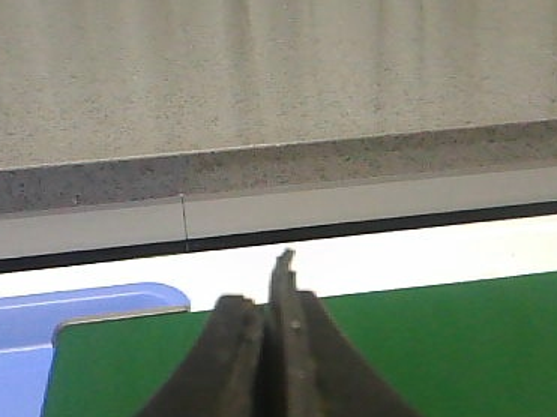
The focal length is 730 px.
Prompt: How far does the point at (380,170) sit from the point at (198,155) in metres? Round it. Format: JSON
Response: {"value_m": 0.15}

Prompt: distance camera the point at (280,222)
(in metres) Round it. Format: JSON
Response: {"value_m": 0.63}

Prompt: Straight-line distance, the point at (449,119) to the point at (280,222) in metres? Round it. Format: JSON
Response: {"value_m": 0.17}

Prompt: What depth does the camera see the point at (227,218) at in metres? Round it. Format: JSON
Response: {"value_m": 0.62}

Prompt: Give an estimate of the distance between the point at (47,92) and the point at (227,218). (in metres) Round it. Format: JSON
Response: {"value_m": 0.24}

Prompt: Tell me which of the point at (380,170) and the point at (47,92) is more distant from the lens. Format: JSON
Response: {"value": "point at (47,92)"}

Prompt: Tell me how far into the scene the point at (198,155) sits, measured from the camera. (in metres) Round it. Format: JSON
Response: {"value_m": 0.58}

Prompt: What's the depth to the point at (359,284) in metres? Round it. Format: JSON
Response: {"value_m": 0.58}

